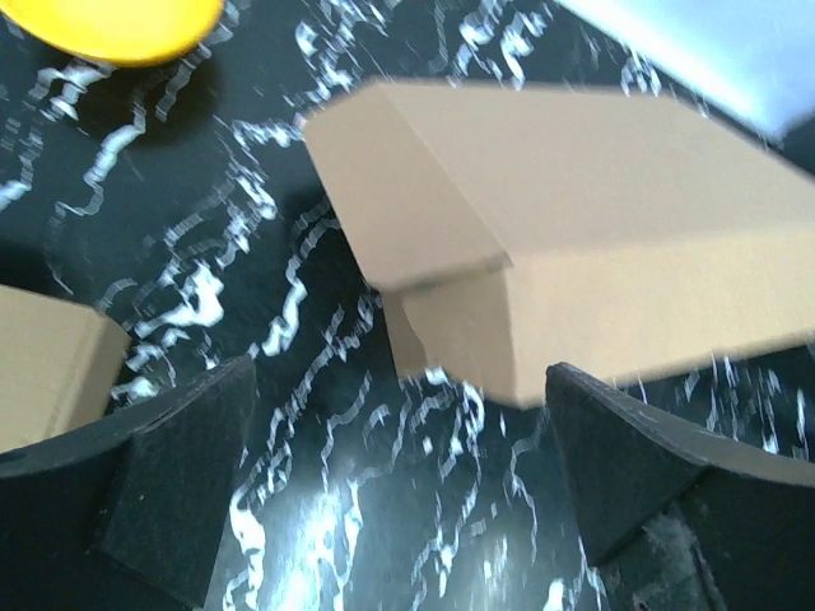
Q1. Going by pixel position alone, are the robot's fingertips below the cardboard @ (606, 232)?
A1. yes

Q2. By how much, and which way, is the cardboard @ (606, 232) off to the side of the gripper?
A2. right 0.092 meters

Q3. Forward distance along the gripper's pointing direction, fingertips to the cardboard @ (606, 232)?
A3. 0.094 meters

